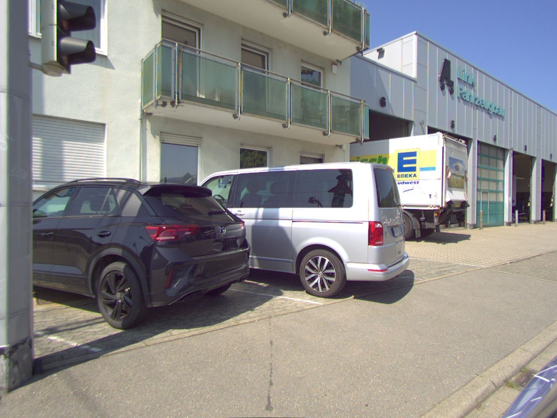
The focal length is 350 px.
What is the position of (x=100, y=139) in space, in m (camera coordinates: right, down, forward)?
(-3.77, -1.41, 7.16)

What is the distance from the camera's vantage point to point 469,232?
1648 cm

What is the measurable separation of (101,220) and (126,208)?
1.03 feet

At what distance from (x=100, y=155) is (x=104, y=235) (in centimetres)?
428

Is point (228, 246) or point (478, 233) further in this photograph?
point (478, 233)

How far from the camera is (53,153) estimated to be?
6.64 metres

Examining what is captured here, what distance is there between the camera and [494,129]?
2050 cm

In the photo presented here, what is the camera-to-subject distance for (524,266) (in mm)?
8326

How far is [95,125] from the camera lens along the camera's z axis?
23.3 ft

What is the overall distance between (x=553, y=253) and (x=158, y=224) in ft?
39.3

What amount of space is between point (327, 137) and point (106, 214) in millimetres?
7923

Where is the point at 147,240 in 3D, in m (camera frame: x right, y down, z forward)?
(-1.30, 0.30, 3.38)

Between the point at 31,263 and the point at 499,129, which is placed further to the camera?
the point at 499,129

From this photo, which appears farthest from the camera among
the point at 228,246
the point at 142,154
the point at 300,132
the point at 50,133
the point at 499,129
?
the point at 499,129

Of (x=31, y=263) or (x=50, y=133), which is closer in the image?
(x=31, y=263)

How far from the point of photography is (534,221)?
25.8 m

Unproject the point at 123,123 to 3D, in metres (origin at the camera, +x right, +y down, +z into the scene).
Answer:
(-3.36, -1.77, 7.36)

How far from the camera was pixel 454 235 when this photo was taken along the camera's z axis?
14.9 meters

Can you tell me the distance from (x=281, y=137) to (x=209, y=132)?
2.37 meters

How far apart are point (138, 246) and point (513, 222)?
83.4ft

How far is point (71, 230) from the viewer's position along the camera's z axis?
3860mm

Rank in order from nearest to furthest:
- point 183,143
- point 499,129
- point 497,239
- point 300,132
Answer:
point 183,143 < point 300,132 < point 497,239 < point 499,129

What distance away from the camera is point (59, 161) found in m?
6.70
